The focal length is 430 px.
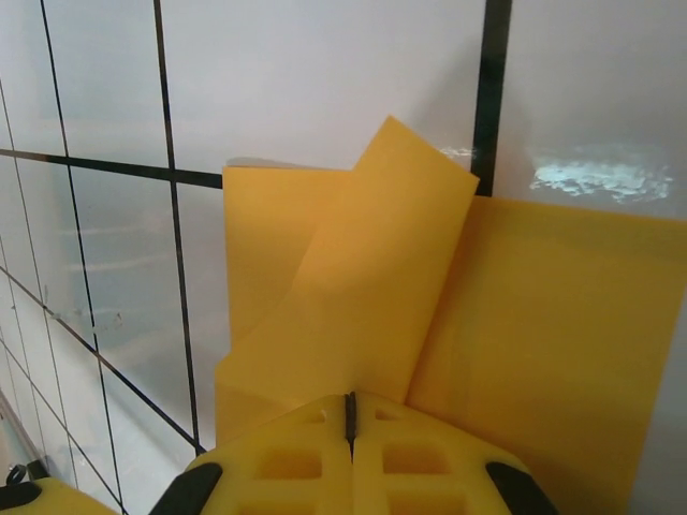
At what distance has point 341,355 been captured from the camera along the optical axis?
0.302 ft

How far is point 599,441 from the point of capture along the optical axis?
6.2cm

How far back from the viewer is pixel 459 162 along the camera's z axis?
6.8 cm

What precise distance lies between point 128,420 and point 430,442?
0.629 feet

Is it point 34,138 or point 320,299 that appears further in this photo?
point 34,138

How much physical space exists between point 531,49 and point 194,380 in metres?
0.14

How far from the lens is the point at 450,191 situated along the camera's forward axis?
0.221 ft

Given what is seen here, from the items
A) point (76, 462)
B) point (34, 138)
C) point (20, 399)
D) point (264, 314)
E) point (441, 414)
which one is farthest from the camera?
point (20, 399)

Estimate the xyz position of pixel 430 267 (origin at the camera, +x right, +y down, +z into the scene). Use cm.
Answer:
(1.5, 0.1, 7.3)

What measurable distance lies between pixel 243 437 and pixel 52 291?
25.3cm

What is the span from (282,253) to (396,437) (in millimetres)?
49

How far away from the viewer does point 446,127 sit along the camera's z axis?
0.223 ft

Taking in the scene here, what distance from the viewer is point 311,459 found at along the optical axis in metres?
0.07

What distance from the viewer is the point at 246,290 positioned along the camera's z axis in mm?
114

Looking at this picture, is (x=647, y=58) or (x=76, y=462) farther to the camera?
(x=76, y=462)

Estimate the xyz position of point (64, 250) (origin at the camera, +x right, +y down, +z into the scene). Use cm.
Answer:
(-14.9, -0.6, 22.6)

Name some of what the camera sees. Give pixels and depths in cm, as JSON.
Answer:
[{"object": "paper", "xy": [365, 290], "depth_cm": 8.4}]

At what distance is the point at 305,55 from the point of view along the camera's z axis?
85mm
